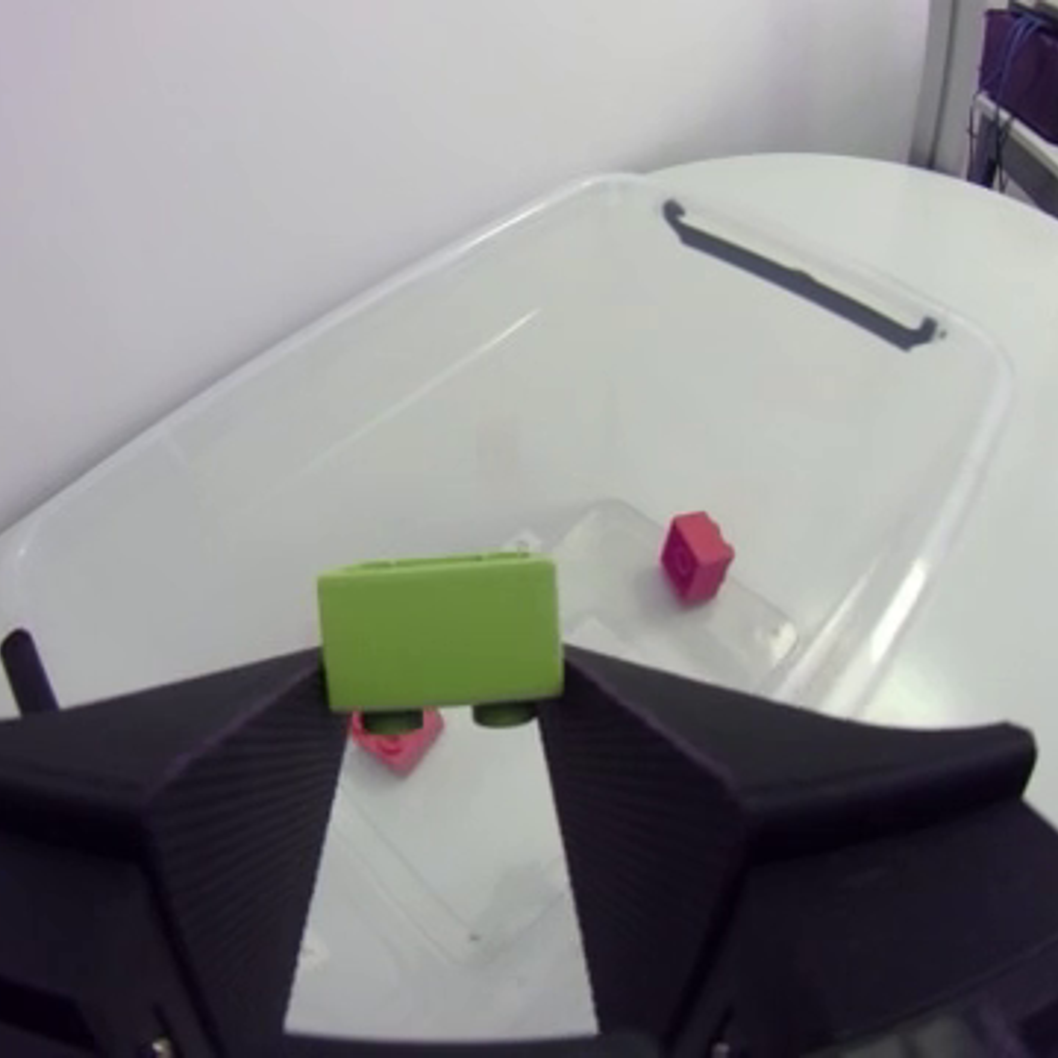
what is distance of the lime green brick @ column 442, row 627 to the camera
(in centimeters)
8.7

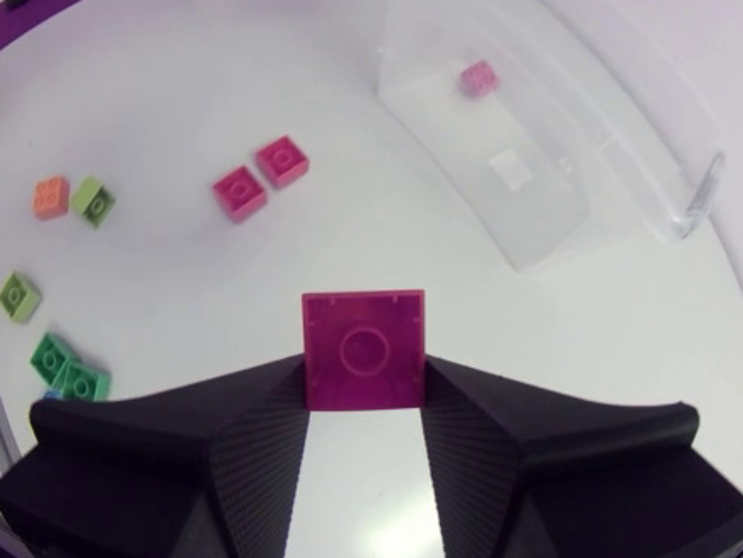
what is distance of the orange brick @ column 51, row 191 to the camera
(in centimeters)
24.7

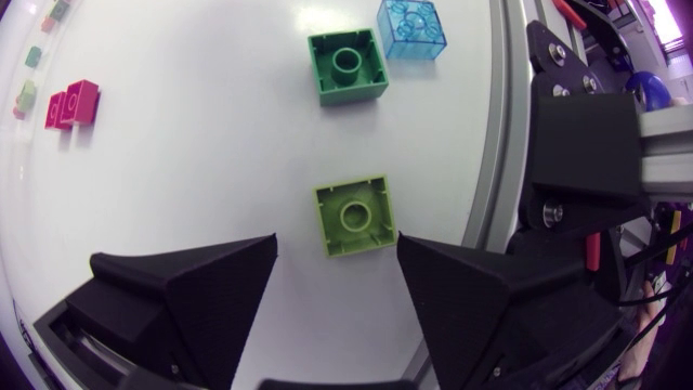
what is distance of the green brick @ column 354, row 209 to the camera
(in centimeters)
10.9

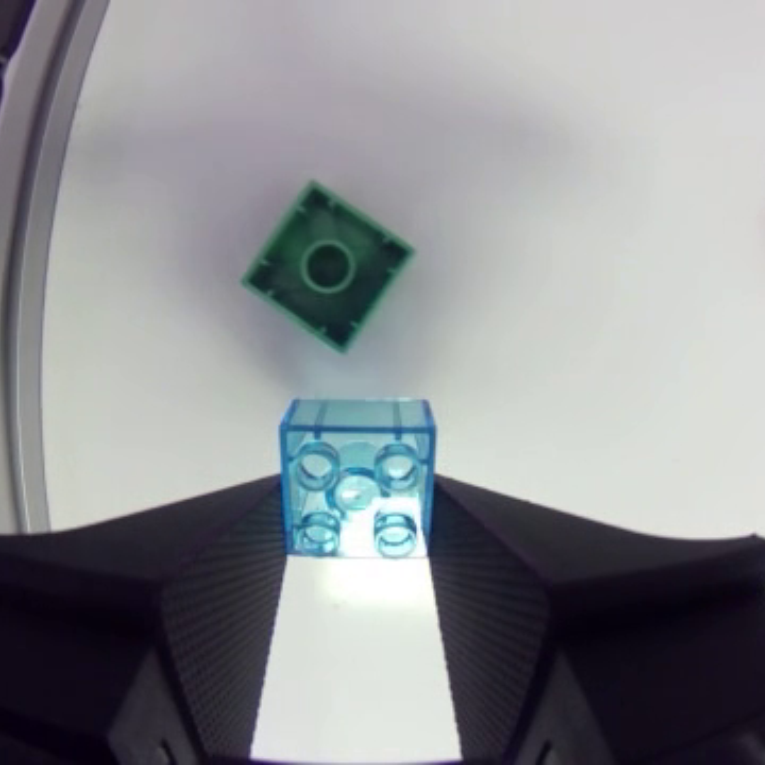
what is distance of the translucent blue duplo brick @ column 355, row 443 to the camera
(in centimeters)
9.3

